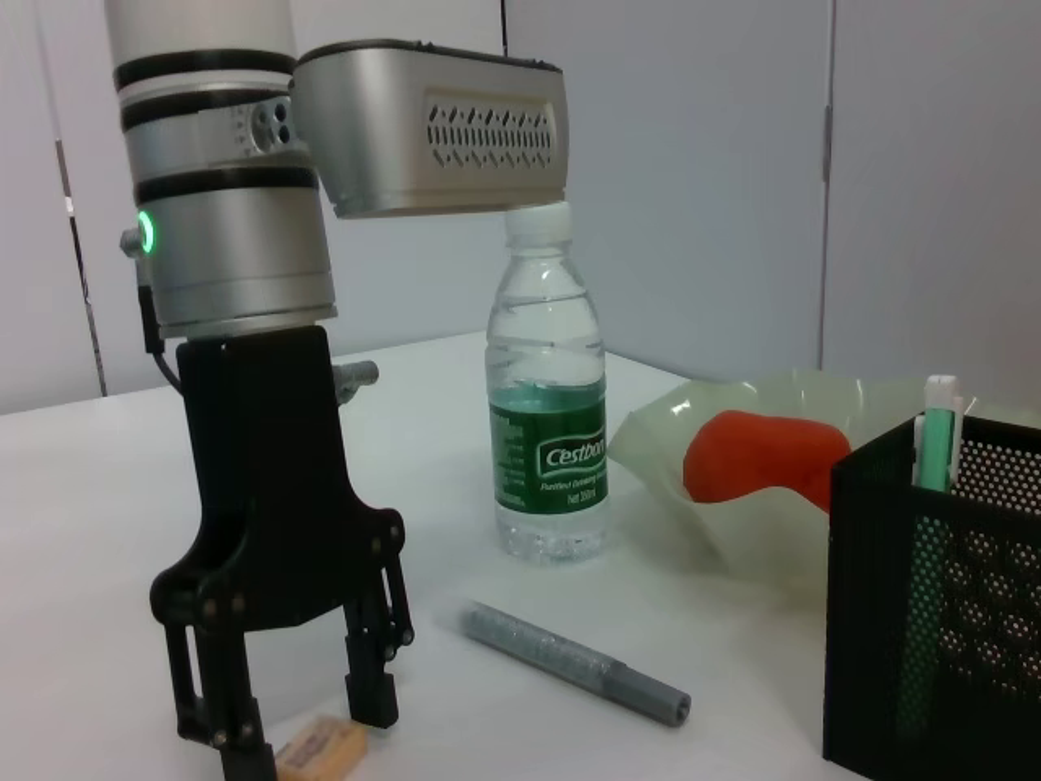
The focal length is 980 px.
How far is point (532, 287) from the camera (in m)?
0.470
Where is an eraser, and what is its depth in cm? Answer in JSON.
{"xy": [322, 746], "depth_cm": 34.7}
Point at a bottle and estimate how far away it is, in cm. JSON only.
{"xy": [548, 399], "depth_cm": 46.8}
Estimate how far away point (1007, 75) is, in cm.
53.1
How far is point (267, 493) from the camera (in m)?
0.297
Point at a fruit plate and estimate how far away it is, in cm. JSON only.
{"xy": [752, 532], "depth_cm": 43.8}
